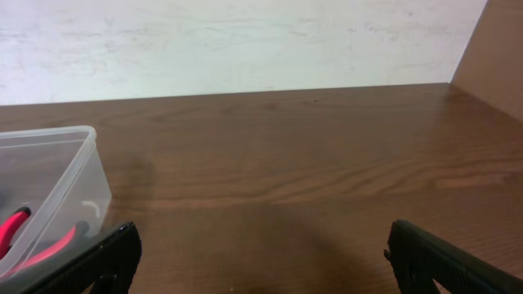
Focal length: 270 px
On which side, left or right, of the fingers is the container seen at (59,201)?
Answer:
The container seen at (59,201)? left.
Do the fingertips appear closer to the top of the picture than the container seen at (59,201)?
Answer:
Nope.
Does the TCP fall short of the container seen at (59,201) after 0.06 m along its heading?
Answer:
yep
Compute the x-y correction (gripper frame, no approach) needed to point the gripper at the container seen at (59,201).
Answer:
The gripper should go 0.160 m left and 0.056 m down.
